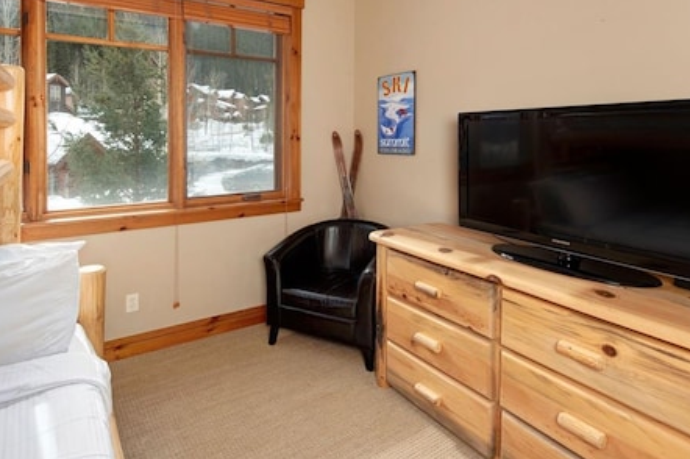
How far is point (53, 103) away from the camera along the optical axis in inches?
96.0

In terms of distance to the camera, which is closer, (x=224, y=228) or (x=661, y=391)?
(x=661, y=391)

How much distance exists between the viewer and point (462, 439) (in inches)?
81.4

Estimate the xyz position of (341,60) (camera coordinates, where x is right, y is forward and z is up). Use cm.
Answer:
(-4, 344, 129)

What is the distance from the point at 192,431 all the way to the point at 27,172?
1.59 meters

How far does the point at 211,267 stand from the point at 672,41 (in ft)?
8.77

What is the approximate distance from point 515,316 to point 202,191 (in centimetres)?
213

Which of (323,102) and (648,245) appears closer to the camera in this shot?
(648,245)

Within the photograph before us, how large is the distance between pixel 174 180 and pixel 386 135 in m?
1.46

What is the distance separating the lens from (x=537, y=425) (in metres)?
1.75

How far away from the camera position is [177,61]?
9.06 feet

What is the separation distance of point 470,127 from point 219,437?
1897 millimetres

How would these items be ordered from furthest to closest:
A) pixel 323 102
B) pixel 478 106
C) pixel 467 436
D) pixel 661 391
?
pixel 323 102 > pixel 478 106 > pixel 467 436 > pixel 661 391

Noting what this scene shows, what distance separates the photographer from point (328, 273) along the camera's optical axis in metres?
3.14

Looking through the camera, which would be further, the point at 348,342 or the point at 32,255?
the point at 348,342

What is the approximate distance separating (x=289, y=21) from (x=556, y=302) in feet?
8.32

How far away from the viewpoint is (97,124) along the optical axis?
2.59 meters

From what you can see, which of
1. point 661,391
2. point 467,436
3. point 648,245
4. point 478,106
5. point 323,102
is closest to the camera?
point 661,391

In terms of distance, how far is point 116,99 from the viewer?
8.63 feet

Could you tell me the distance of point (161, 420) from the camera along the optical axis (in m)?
2.17

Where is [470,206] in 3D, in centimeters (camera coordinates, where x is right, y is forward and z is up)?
(64, 242, 12)

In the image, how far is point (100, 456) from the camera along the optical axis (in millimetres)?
1020

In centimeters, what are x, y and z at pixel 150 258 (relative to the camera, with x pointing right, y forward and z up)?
(-121, 280, -17)
